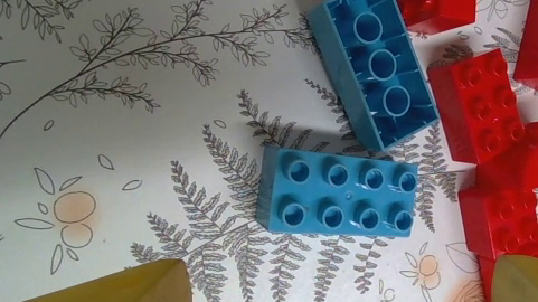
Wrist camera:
The sideways correction needed to align the end effector with the blue brick seen at (358,27) is 0.008 meters to the right.
The gripper's remaining advance to be level with the blue brick seen at (358,27) is 0.110 meters.
In the gripper's camera frame, the direction toward the blue brick seen at (358,27) is up.
